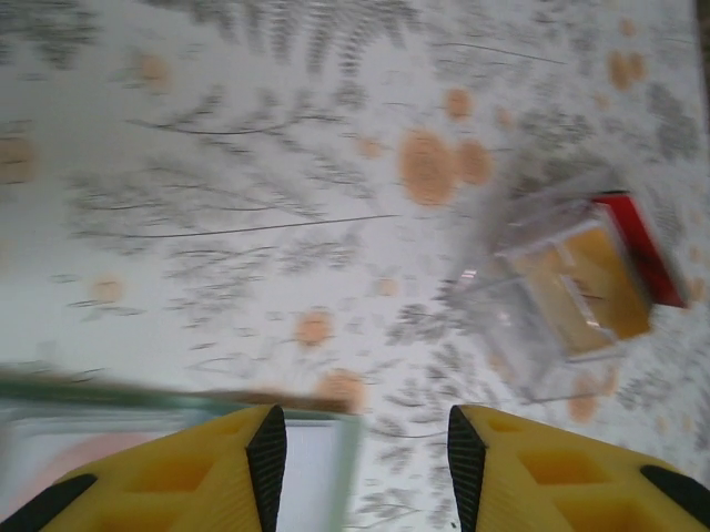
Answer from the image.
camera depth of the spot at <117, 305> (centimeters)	16.5
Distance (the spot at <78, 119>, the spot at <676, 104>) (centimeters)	56.9
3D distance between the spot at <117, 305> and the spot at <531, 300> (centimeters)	23.5
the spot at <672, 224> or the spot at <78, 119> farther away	spot at <672, 224>
